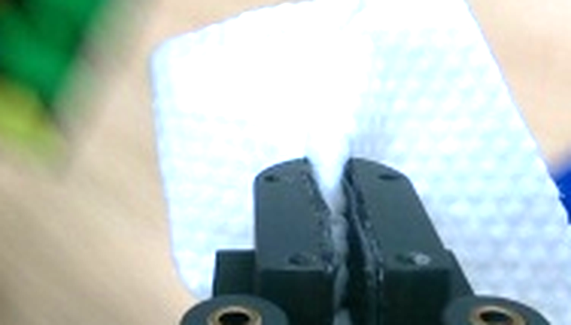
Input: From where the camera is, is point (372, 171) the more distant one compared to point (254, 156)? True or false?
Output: False
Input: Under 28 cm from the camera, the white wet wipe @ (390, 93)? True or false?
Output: True
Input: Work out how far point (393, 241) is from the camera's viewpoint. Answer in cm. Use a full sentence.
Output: From the viewpoint of this photo, point (393, 241) is 8.0 cm away.
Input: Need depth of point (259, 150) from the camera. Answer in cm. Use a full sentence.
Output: Point (259, 150) appears at a camera distance of 12.2 cm.
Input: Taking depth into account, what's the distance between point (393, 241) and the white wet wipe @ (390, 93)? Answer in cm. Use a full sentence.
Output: The distance of point (393, 241) from the white wet wipe @ (390, 93) is about 5.0 cm.
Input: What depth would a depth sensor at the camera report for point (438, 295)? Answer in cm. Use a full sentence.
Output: From the lens, point (438, 295) is about 7.5 cm away.
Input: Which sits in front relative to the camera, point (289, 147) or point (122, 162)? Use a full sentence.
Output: Depth-wise, of point (289, 147) and point (122, 162), the nearer is point (289, 147).
